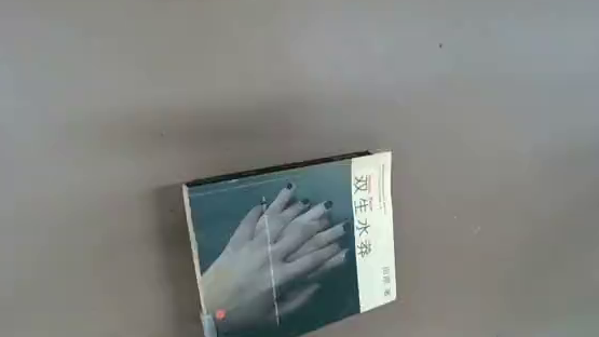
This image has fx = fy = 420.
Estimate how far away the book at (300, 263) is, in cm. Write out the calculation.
True size ≈ 16.4 cm
Endpoints: (284, 165), (311, 329)
Size in the image = √((311 − 284)² + (329 − 165)²) = 166 px
Distance from the camera = focal length × true size ÷ size in the image = 420 × 16.4 ÷ 166 = 41.5 cm
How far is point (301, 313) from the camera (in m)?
0.41
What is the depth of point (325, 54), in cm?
38.5
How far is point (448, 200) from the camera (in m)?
0.49
